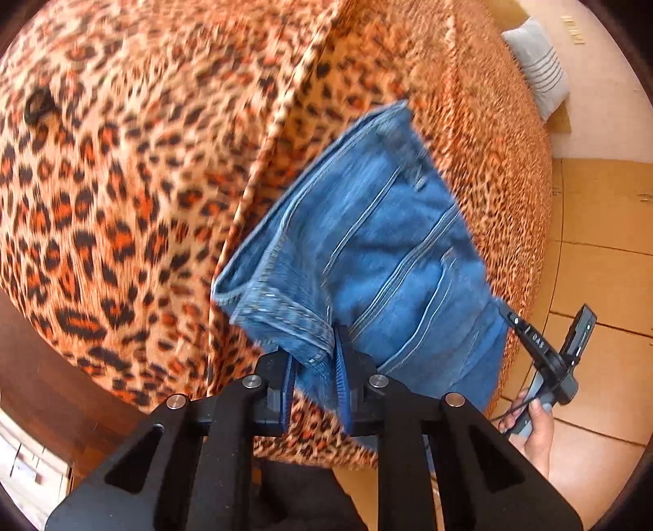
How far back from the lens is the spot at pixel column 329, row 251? From the viewpoint of this photo, the spot at pixel column 329, row 251 is 16.3 cm away.
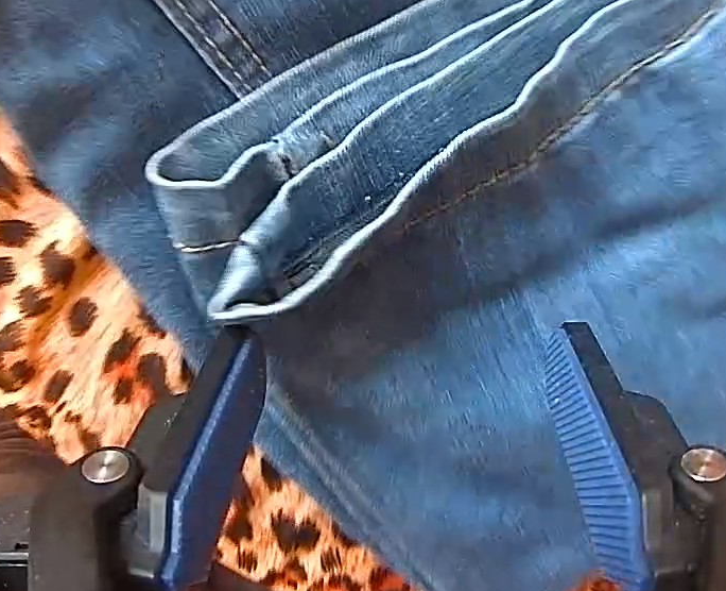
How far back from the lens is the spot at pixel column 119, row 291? From the viewpoint of this photo, the spot at pixel column 119, row 291 is 14.5 cm away.
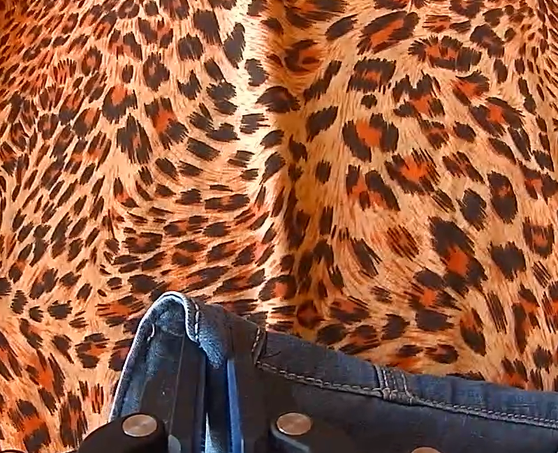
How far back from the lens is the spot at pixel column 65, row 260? From the viewpoint of this photo, the spot at pixel column 65, row 260 is 14.6 cm away.
